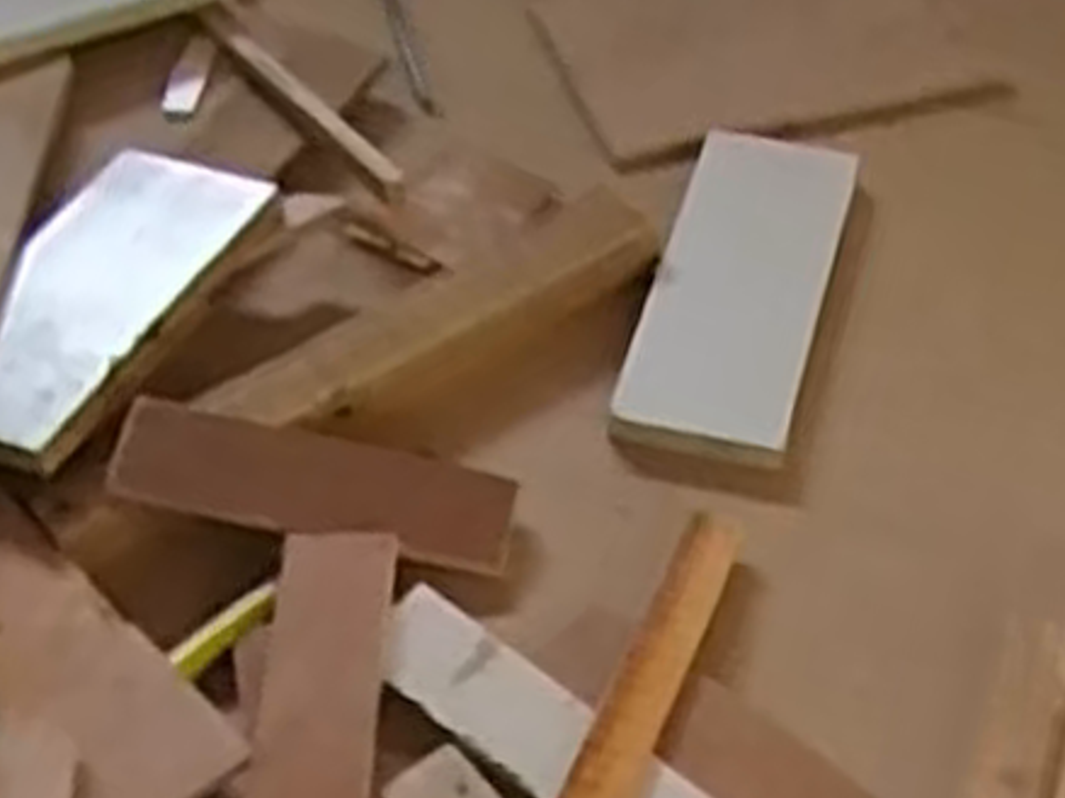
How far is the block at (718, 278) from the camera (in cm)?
102.4
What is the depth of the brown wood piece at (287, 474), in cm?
89.1
